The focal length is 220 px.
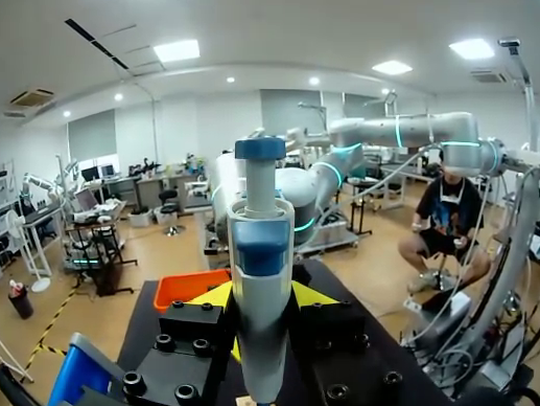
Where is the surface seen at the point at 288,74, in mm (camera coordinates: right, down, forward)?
(401, -2555, 3906)

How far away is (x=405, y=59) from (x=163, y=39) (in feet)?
12.345

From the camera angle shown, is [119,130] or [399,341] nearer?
[399,341]

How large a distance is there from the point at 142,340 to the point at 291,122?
5654 millimetres

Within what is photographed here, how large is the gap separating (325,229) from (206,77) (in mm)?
3426

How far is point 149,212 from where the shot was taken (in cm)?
338.7

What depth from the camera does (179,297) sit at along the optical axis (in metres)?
0.625

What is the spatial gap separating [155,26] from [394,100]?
4.577 meters

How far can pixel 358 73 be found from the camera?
3.871m

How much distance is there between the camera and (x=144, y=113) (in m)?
4.466

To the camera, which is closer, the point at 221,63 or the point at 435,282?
the point at 435,282

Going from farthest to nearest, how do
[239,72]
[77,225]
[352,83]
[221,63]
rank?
[352,83]
[239,72]
[221,63]
[77,225]

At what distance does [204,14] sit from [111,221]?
2.217 metres

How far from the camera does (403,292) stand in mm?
1557

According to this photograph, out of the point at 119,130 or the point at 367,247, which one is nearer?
the point at 367,247

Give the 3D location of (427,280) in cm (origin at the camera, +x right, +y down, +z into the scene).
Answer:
(139.7, 68.6, 150.7)

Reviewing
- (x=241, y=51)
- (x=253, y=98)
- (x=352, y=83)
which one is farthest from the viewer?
(x=253, y=98)

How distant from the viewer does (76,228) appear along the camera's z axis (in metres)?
1.303

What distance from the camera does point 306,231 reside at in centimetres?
46.6

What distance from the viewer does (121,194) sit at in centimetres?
453.1

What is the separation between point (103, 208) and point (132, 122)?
391.4cm

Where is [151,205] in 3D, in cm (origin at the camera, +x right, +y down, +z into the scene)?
(-216.9, 5.4, 368.5)

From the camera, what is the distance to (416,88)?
4.278 m
